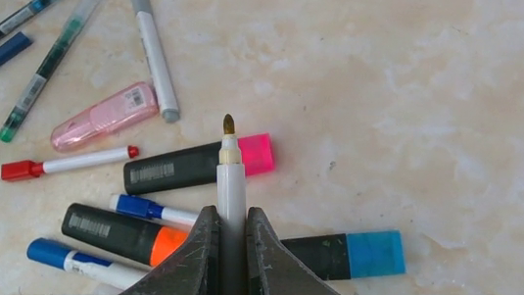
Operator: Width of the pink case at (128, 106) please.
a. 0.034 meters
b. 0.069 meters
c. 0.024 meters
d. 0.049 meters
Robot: c
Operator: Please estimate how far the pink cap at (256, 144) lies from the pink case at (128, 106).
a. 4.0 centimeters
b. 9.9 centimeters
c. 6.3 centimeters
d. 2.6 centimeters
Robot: b
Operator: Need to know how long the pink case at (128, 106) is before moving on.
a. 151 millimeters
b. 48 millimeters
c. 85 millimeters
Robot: c
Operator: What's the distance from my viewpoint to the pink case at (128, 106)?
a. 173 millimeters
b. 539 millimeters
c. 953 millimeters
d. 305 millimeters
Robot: d
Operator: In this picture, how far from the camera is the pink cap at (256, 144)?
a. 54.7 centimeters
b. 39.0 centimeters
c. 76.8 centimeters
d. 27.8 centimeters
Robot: d
